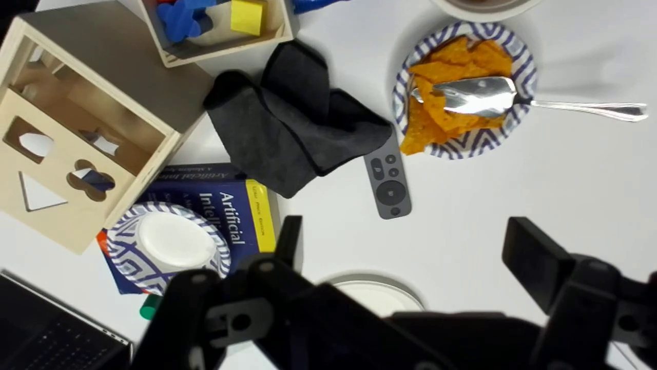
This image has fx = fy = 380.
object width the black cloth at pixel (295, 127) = 5.6 in
